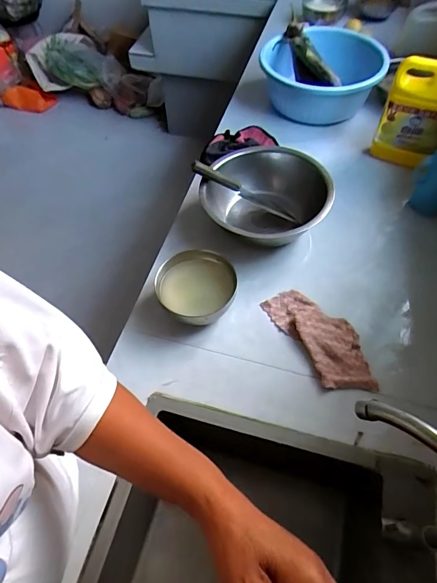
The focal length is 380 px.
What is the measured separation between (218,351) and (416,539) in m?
0.385

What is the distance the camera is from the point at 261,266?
78.7cm

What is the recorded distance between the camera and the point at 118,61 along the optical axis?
6.976 ft

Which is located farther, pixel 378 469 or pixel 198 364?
pixel 198 364

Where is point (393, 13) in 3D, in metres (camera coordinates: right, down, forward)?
(0.547, -0.867, 1.191)

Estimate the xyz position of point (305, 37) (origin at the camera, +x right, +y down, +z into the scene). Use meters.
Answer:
(0.224, -0.654, 0.982)

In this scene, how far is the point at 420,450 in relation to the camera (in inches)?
23.55

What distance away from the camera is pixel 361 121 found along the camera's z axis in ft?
3.353

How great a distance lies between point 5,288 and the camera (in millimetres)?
336

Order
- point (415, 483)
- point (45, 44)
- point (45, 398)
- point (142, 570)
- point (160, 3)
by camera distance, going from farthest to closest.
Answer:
point (45, 44) → point (160, 3) → point (142, 570) → point (415, 483) → point (45, 398)

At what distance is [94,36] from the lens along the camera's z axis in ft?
7.042

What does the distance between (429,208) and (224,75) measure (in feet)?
4.413

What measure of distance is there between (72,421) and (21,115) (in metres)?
2.577

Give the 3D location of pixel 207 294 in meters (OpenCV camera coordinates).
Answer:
(-0.021, 0.006, 0.726)

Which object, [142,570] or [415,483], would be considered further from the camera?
[142,570]

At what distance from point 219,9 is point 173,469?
5.547 ft

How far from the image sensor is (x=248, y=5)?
4.924ft

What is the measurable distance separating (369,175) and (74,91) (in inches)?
78.26

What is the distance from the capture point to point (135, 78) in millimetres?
2081

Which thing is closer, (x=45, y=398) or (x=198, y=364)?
(x=45, y=398)

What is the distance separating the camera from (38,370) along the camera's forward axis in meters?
0.328

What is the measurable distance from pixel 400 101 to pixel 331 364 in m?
0.575

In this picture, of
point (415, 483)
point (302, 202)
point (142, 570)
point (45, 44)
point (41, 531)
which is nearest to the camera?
point (41, 531)
